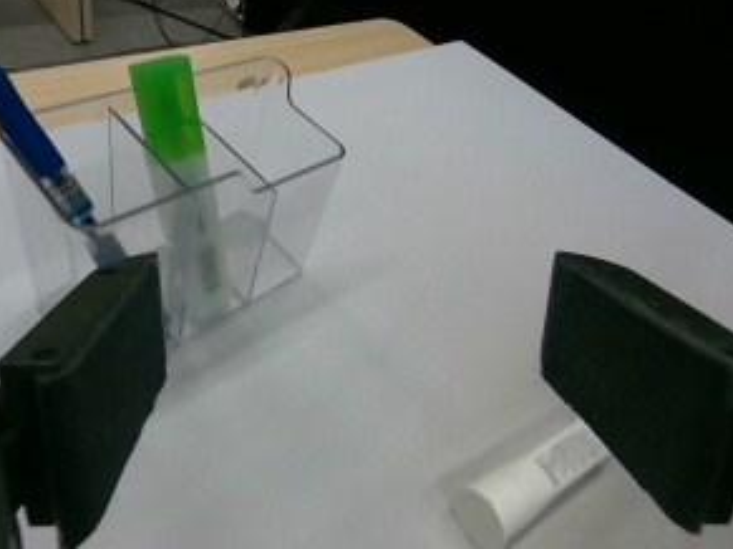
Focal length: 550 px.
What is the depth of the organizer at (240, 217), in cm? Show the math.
Actual size ≈ 12.9 cm
Opposite edges: (27, 245), (335, 171)
Apparent size = sqrt((335 - 27)^2 + (245 - 171)^2) = 317 px
Depth = focal length * actual size / apparent size = 550 * 12.9 / 317 = 22.4 cm
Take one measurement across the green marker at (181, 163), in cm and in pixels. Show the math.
Actual size ≈ 11.8 cm
Opposite edges: (157, 58), (217, 316)
Apparent size = sqrt((217 - 157)^2 + (316 - 58)^2) = 265 px
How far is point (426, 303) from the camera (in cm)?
31.3
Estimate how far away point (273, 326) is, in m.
0.279
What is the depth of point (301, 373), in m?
0.264
